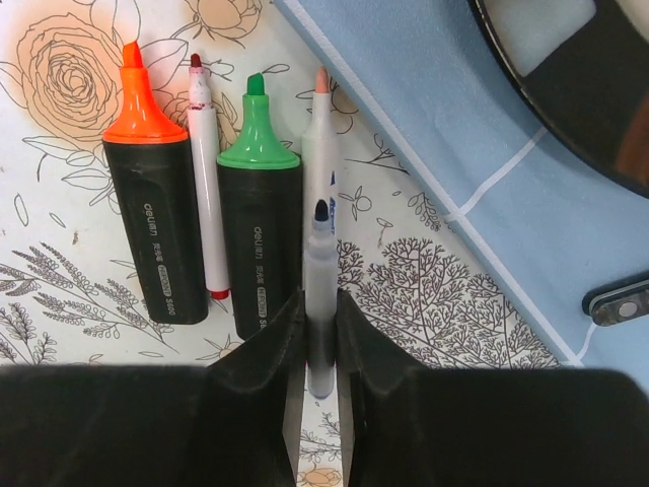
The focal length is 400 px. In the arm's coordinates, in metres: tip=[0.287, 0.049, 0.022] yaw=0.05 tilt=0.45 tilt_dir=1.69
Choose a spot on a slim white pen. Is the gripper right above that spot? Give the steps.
Slim white pen: at (201, 114)
Where the gripper would land: (321, 299)
Error right in the picture: about -0.038 m
Error up in the picture: about 0.066 m
Picture right, in the arm's axes = (cos(yaw), sin(yaw)) = (cos(0.05), sin(0.05)) = (0.999, 0.050)
Picture up, in the arm's axes = (-sin(yaw), cos(yaw)) = (-0.050, 0.999)
Move = error right * picture right + error up * picture up = -0.038 * (0.999, 0.050) + 0.066 * (-0.050, 0.999) = (-0.041, 0.064) m
Goal = tip + move = (0.287, 0.049) + (-0.041, 0.064) = (0.246, 0.113) m
Distance to move = sqrt((-0.041)^2 + 0.064^2) = 0.076 m
Lined up (within 0.02 m)? 0.076 >= 0.02, so no
